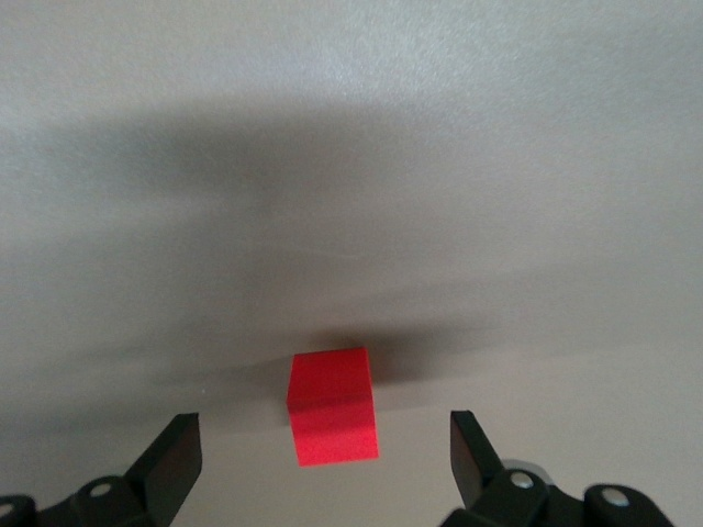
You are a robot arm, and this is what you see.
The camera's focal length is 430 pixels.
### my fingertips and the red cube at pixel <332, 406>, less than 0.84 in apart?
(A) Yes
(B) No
A

